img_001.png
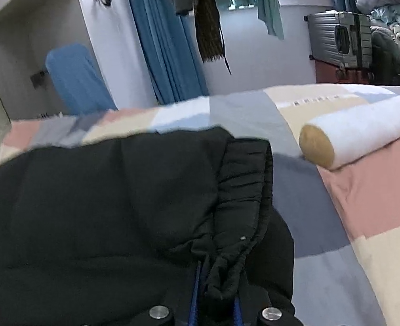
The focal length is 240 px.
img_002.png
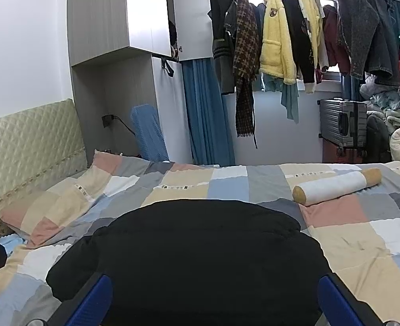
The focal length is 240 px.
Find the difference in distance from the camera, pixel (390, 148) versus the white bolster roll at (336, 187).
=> Depth difference is 82.3 cm.
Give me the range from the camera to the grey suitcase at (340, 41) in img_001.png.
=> Roughly 128.3 cm from the viewpoint.
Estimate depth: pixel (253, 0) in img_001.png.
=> It's about 137.5 cm away.
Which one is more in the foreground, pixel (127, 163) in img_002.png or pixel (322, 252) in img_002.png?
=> Pixel (322, 252) in img_002.png is closer.
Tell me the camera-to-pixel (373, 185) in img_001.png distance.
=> Roughly 27.0 cm.
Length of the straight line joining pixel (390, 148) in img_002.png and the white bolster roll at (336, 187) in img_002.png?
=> Straight line: 139.2 cm.
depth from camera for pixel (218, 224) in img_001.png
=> About 11.4 cm.
